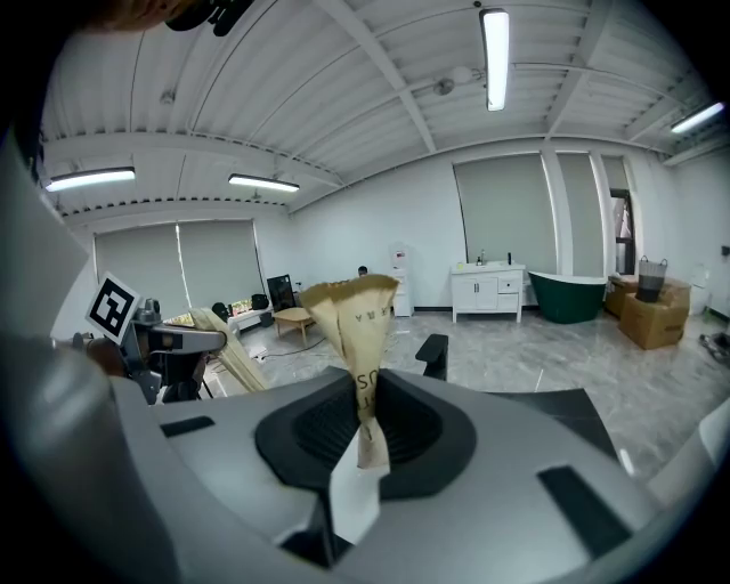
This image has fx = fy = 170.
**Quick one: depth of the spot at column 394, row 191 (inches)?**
114.7

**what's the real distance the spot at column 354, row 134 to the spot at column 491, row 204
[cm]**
230.9

